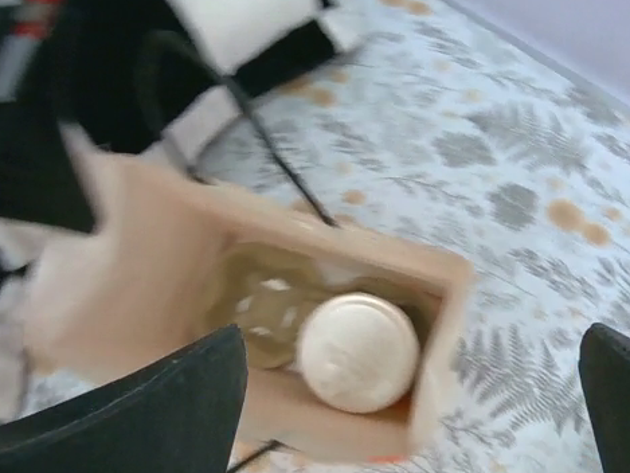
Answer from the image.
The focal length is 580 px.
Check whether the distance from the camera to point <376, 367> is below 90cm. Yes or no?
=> yes
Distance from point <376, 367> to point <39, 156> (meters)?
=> About 0.235m.
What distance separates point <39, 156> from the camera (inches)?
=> Maybe 12.1in.
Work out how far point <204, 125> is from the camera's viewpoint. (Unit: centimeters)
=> It's 64.3cm away.
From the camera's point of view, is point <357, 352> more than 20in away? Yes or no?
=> no
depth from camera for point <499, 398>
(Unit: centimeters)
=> I'd say 53.6cm.
